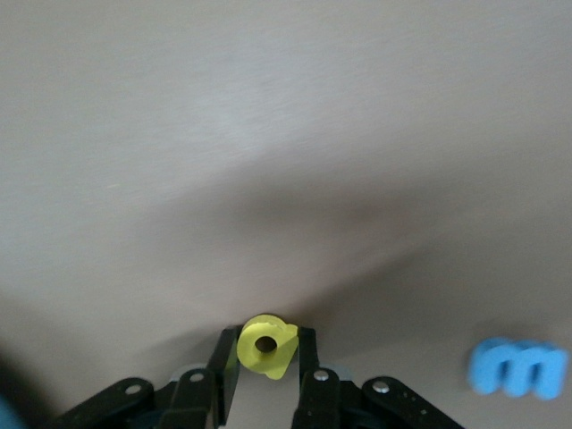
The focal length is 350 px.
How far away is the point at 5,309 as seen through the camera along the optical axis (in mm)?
161

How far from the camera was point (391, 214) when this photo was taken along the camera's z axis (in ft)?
0.493

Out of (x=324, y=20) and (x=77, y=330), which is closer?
(x=324, y=20)

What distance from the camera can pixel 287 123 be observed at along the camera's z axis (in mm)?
145

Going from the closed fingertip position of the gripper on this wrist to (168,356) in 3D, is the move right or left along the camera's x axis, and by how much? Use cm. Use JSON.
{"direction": "left", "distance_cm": 4.7}

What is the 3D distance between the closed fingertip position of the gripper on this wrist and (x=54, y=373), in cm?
10.3

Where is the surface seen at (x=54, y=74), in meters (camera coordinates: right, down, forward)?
(-0.099, -0.061, 0.145)

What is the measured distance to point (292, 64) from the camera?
14.2cm

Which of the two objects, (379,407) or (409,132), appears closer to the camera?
(379,407)

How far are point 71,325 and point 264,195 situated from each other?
0.110m

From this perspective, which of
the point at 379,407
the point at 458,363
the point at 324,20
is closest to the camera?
the point at 379,407

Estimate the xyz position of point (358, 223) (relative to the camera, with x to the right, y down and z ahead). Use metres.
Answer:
(0.031, 0.002, 0.151)

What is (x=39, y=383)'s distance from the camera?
6.53 inches

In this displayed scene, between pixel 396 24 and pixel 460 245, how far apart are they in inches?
3.79

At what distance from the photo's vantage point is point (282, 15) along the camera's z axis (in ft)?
0.456

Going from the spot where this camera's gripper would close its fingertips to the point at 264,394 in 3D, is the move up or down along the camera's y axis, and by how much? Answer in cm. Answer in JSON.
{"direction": "down", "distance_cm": 2.2}

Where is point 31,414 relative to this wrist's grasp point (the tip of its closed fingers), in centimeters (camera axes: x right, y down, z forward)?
(-11.5, 3.3, 0.4)

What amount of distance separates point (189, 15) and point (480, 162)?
13.5 centimetres

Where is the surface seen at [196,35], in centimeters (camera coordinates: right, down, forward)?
(-3.8, -7.5, 14.1)

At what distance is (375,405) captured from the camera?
0.103 m

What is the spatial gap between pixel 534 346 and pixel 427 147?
0.339ft

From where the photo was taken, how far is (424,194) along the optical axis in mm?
148

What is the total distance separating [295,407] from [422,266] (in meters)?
0.090

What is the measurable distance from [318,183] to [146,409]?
103 millimetres

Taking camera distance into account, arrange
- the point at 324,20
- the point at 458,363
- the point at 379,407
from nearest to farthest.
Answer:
the point at 379,407 → the point at 324,20 → the point at 458,363

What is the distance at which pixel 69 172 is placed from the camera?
151 millimetres

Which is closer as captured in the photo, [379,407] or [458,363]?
[379,407]
